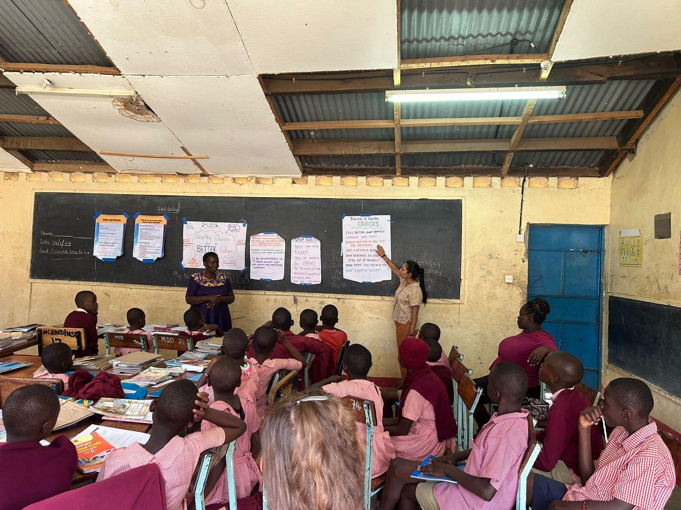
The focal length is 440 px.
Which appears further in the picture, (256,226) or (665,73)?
(256,226)

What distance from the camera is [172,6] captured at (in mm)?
2717

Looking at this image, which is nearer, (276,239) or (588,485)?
(588,485)

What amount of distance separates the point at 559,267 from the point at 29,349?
637 centimetres

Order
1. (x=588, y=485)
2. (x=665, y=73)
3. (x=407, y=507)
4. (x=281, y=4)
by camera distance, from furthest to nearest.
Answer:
(x=665, y=73) > (x=281, y=4) > (x=407, y=507) > (x=588, y=485)

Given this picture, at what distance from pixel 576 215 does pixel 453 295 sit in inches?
60.1

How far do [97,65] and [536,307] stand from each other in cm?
391

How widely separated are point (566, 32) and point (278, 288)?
3.62 meters

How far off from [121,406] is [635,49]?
3812 millimetres

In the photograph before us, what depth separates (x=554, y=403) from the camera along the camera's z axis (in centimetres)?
198

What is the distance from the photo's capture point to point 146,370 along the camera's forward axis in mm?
2643

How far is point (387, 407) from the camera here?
10.5 feet

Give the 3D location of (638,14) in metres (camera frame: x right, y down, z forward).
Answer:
(1.82, -1.47, 2.67)

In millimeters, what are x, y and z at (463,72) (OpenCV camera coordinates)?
(960, -1432, 3410)

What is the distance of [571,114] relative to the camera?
12.5 ft

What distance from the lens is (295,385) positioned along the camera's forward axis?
9.78ft

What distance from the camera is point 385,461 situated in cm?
214

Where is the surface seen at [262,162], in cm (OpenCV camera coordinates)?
(-85, -100, 475)

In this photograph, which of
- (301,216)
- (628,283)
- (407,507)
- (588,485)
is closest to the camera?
(588,485)

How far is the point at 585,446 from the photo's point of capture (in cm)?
181

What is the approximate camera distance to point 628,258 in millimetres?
4152

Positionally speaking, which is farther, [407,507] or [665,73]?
[665,73]

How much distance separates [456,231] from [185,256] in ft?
10.4
